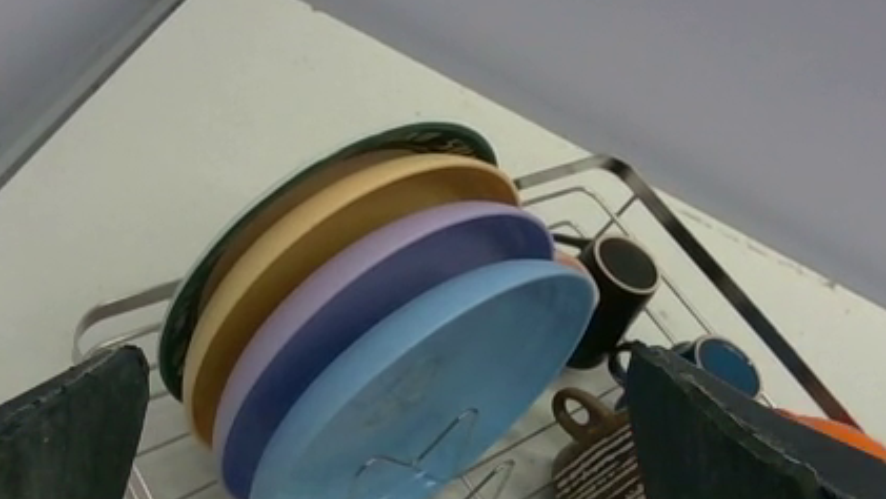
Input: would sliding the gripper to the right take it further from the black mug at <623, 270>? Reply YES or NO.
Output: NO
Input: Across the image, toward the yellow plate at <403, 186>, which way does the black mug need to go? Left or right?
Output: left
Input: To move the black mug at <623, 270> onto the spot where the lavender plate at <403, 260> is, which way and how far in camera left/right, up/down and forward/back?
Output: 13.5cm to the left, then 0.4cm up, then 19.2cm back
